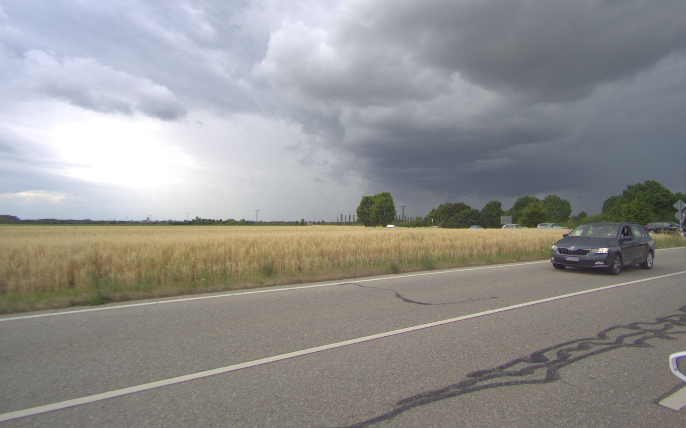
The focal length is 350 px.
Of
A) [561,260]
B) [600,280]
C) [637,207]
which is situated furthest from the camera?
[637,207]

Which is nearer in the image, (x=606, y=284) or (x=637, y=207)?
(x=606, y=284)

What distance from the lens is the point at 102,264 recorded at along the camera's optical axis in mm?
7575

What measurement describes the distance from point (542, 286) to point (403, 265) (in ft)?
12.5

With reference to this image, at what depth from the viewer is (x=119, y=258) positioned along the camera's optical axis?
820 cm

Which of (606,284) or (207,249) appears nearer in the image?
(606,284)

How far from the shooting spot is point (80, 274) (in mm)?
7075

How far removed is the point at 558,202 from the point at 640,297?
8016 centimetres

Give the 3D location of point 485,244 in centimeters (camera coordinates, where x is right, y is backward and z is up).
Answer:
(616, -1544, -118)

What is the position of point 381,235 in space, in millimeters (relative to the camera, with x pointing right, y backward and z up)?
(1329, -13165, -692)

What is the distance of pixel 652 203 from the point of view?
6687cm

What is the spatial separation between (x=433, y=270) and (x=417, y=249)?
84.9 inches

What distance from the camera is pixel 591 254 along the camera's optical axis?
32.2 ft

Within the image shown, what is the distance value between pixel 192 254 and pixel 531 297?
25.4 ft

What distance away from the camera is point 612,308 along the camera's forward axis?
5.88 meters

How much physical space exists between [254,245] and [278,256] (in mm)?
741

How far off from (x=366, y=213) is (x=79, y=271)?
71.8 m

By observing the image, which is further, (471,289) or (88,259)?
(88,259)

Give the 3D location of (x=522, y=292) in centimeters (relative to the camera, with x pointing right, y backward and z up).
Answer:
(353, -702, -146)

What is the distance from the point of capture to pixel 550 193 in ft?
255

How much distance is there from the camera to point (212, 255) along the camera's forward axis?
9.15 m

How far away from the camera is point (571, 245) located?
1087 cm

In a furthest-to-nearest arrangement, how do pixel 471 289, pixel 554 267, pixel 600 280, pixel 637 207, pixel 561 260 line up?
1. pixel 637 207
2. pixel 561 260
3. pixel 554 267
4. pixel 600 280
5. pixel 471 289
